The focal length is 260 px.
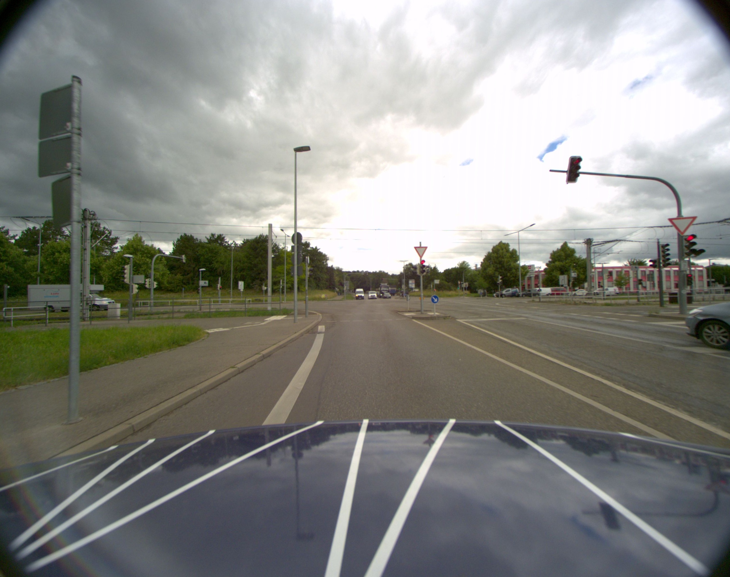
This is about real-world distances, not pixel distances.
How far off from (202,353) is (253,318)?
988cm

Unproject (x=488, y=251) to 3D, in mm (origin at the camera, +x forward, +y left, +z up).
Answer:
(61120, -29110, 9403)

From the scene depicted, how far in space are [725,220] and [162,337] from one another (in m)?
41.7

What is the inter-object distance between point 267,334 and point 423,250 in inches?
390

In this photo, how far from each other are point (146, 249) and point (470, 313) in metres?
44.9

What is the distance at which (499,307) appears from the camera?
70.3 feet

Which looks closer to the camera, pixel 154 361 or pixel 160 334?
pixel 154 361

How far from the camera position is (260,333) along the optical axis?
10097 mm

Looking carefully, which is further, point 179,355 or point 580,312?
point 580,312

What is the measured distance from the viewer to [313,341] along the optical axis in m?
8.42

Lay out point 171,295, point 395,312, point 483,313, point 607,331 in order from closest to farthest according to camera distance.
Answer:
point 607,331 → point 483,313 → point 395,312 → point 171,295

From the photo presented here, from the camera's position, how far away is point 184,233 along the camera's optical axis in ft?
232

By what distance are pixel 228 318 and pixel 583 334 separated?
17.7 m

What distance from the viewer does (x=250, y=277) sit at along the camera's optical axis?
64.4m

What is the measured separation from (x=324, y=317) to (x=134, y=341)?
30.3 feet

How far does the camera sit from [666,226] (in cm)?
1035

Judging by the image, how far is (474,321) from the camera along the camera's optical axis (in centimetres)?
1196

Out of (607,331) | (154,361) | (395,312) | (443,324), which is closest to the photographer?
(154,361)

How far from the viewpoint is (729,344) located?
5301 mm

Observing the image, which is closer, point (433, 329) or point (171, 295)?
point (433, 329)

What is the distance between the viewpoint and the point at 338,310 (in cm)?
2294

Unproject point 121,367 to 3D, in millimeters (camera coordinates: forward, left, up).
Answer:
(5727, 5466, -1697)

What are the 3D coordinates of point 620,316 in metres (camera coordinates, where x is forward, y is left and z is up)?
(11.75, -11.63, -1.16)
